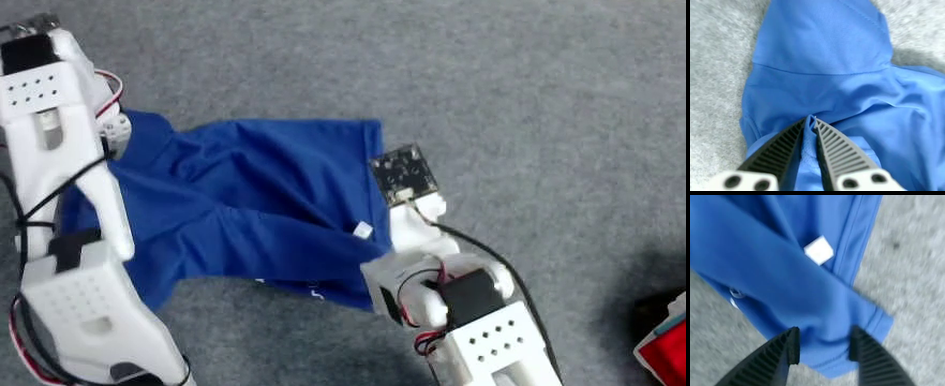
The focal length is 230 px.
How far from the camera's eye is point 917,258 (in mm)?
189

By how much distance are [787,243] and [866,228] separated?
0.211ft

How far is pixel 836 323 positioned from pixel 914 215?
10.8 cm

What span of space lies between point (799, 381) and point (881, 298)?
95mm

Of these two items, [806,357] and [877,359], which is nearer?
[877,359]

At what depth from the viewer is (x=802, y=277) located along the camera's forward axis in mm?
184

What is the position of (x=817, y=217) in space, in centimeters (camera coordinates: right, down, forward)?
(0.0, -5.7, 18.4)

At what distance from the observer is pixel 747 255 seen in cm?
18.7

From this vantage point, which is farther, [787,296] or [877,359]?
[787,296]

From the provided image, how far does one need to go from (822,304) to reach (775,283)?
4.1 cm

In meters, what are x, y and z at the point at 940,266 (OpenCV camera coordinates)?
(0.099, -0.020, 0.188)

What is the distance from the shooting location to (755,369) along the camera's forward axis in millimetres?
95

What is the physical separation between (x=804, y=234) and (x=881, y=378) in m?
0.131

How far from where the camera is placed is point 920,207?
190mm

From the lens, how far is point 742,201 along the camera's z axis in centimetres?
19.2

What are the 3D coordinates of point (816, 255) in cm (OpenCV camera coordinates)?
(-0.1, -2.8, 18.4)

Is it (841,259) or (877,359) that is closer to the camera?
(877,359)

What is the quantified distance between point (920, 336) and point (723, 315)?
0.163 meters

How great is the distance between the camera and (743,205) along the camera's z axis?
0.632 feet

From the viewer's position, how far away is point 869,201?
18.4 cm

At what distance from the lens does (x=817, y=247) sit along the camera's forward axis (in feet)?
0.601
